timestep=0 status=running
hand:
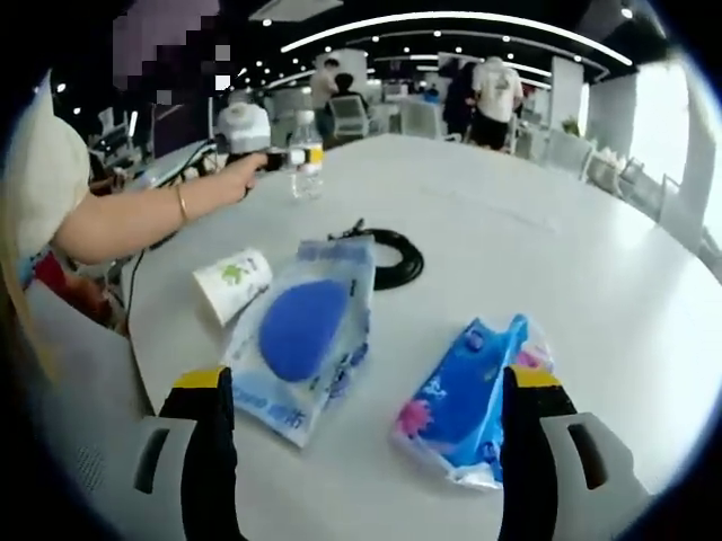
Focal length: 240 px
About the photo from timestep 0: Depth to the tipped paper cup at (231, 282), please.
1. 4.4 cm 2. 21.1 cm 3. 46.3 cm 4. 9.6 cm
2
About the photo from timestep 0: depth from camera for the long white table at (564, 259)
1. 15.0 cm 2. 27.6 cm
2
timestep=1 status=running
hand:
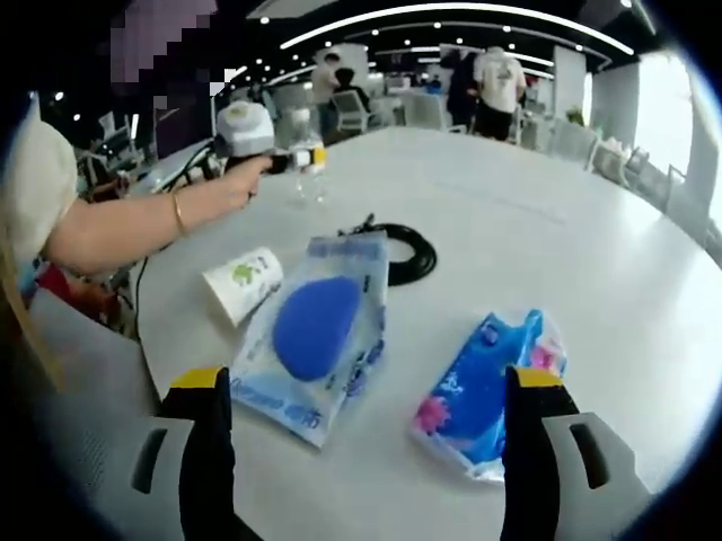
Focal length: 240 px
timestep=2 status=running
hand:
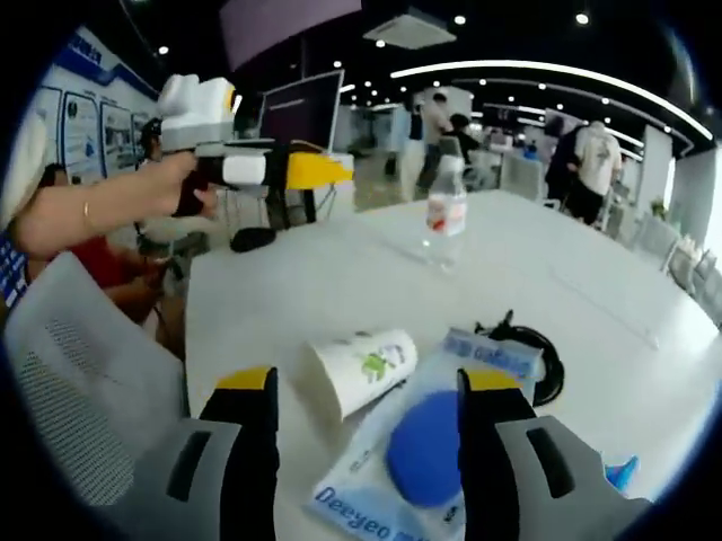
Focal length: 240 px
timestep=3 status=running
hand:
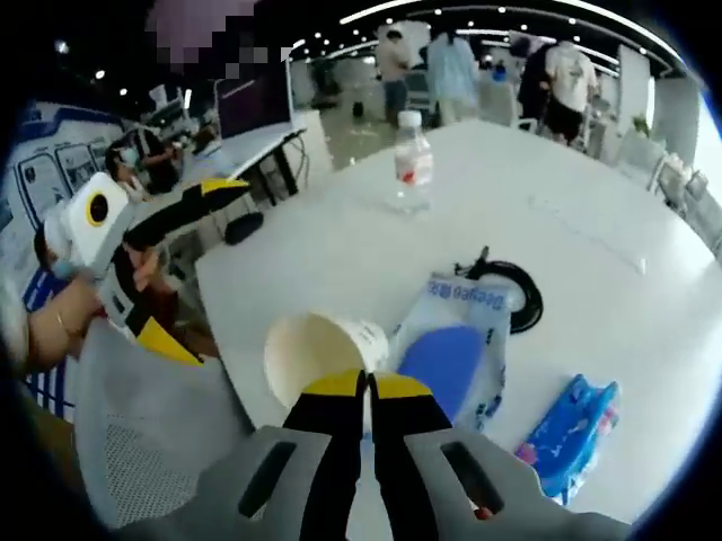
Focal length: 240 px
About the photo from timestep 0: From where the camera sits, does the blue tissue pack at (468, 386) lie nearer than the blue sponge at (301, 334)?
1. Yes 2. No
1
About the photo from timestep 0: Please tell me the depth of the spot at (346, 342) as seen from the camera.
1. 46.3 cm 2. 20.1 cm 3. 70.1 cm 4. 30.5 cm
2
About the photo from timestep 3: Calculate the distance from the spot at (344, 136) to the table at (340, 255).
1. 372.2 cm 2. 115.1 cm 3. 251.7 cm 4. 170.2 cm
1
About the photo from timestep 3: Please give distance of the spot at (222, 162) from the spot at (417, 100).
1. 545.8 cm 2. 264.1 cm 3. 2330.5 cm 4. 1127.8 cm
2
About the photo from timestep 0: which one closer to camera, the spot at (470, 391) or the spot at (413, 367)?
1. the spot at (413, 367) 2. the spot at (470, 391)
2
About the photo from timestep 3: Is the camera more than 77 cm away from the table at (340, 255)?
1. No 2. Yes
1
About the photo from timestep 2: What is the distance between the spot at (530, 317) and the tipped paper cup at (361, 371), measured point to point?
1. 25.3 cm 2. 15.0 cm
1
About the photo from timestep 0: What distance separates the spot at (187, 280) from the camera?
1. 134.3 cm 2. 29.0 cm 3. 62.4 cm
2
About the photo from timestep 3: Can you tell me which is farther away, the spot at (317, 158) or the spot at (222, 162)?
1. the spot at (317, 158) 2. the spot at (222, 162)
1
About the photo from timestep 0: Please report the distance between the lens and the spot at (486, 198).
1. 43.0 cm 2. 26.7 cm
1
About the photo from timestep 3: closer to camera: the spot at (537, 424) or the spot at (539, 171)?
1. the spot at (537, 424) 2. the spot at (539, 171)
1
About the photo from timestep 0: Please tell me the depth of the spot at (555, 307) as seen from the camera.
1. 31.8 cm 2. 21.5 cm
2
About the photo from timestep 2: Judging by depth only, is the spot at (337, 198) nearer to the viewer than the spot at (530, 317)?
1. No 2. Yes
1
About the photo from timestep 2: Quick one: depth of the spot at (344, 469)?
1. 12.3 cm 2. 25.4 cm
1
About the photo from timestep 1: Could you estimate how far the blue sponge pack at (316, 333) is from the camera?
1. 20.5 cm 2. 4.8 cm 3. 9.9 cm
1
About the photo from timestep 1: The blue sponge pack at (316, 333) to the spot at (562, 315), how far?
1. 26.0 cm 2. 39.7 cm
1
